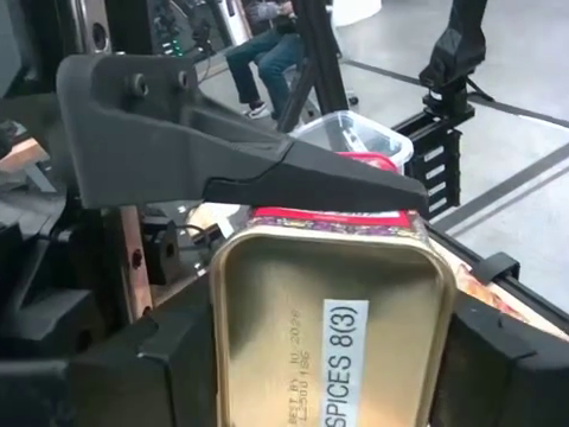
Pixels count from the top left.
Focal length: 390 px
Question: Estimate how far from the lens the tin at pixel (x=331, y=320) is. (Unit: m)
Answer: about 0.080 m

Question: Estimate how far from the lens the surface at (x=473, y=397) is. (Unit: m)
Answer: about 0.069 m

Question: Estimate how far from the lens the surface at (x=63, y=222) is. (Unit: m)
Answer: about 0.104 m

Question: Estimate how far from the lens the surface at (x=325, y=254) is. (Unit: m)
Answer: about 0.075 m

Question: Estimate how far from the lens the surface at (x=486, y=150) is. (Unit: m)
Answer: about 2.166 m

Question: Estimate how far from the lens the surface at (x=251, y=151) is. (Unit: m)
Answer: about 0.086 m

